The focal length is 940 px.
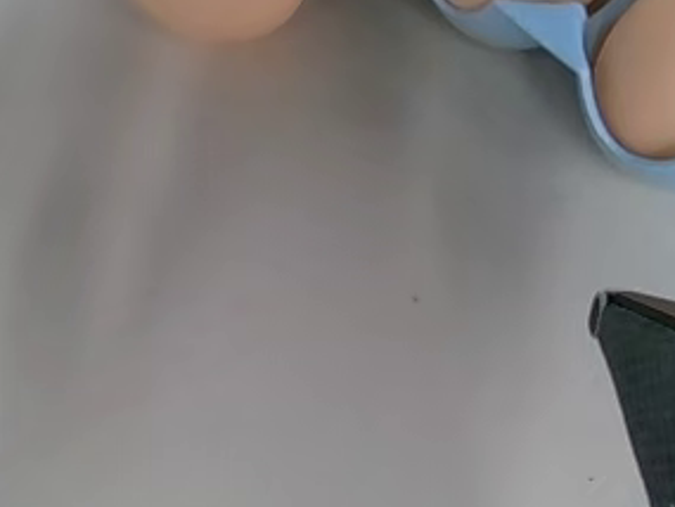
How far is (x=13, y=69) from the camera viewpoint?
0.209 meters

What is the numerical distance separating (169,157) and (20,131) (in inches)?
1.37

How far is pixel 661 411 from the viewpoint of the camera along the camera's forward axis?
9.4 cm

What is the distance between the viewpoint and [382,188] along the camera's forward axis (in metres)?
0.196

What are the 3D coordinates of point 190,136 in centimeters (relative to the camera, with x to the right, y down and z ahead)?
(-3.2, -2.5, 20.0)

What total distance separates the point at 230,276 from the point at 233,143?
0.032 m

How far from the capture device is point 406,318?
0.590 ft

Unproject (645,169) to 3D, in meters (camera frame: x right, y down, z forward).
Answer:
(0.059, -0.016, 0.187)

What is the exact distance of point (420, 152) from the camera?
0.200 m

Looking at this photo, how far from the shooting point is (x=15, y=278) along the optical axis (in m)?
0.182

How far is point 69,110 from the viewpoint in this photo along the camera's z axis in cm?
20.4

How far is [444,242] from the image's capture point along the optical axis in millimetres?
189

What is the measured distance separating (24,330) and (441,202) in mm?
87

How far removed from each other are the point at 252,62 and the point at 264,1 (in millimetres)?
19

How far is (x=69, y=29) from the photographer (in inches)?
8.53

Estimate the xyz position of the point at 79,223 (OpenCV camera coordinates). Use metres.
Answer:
(-0.053, -0.006, 0.188)

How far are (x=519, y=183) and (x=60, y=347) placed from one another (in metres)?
0.098
